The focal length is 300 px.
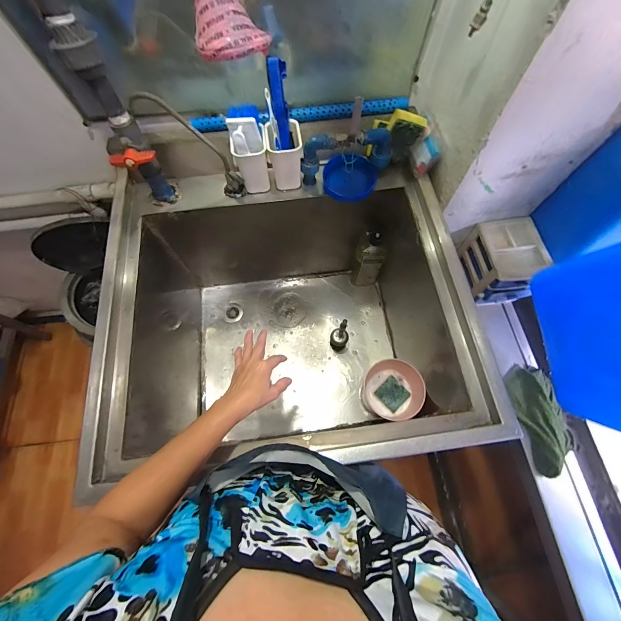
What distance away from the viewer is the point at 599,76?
1.477ft

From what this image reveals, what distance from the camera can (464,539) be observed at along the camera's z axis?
4.054 feet

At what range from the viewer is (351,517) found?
25.8 centimetres

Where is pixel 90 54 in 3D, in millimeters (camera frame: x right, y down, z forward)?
(-355, -414, 493)

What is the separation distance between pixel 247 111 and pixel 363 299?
26.30 inches

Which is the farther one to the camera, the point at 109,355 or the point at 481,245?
the point at 481,245

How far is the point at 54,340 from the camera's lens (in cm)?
162.8

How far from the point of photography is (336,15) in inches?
22.00

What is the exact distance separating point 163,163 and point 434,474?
5.118 feet

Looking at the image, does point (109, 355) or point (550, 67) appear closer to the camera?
point (550, 67)

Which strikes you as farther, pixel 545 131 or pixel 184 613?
pixel 545 131

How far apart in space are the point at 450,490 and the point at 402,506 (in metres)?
1.306

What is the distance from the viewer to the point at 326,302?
1.057 metres

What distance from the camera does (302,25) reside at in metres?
0.564

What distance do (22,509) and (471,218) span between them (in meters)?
2.136

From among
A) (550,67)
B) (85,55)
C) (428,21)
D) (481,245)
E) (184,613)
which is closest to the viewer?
(184,613)

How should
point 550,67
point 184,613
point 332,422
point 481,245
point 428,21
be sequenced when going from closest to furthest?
point 184,613 < point 550,67 < point 428,21 < point 481,245 < point 332,422

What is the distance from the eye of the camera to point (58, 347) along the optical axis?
163.6 centimetres

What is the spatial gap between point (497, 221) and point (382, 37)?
1.622 feet

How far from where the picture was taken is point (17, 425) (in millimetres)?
1466

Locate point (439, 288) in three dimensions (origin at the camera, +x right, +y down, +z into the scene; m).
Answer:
(0.270, -0.046, 0.618)

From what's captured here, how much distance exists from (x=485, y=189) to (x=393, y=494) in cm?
64.6

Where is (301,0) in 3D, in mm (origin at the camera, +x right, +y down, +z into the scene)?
(-15, -543, 531)
